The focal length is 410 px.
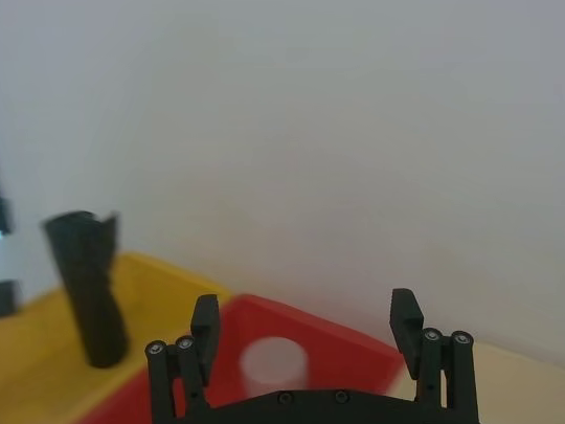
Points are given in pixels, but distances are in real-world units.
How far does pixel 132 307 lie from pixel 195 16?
32.7 centimetres

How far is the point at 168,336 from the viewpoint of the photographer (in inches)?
17.56

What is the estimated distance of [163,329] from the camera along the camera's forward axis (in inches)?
18.02

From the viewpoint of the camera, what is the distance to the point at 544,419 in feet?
0.980

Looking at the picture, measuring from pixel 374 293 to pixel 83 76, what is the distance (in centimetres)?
43.7

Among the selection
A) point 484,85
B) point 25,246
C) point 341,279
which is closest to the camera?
point 484,85

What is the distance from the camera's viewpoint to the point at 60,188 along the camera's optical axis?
66.4 cm

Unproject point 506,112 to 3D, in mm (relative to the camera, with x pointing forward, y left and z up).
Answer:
(267, -148, 66)

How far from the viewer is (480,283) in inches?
12.85

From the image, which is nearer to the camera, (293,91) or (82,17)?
(293,91)

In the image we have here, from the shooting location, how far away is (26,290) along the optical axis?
1.833ft

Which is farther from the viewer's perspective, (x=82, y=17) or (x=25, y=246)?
(x=25, y=246)

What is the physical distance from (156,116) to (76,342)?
0.262 meters

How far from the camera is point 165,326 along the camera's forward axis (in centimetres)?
46.2

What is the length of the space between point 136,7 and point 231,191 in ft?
0.688

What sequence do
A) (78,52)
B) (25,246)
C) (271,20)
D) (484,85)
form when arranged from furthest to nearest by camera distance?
(25,246) > (78,52) > (271,20) > (484,85)

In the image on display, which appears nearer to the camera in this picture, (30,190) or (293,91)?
(293,91)

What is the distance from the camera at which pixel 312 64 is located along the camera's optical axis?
1.109 ft

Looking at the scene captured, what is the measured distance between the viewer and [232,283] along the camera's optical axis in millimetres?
514

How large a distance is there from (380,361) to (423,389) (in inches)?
7.90

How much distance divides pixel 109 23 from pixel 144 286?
0.295 metres

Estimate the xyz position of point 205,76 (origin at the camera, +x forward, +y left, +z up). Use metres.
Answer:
(0.411, 0.077, 0.135)

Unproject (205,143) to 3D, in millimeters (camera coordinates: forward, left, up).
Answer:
(452, 84, 75)
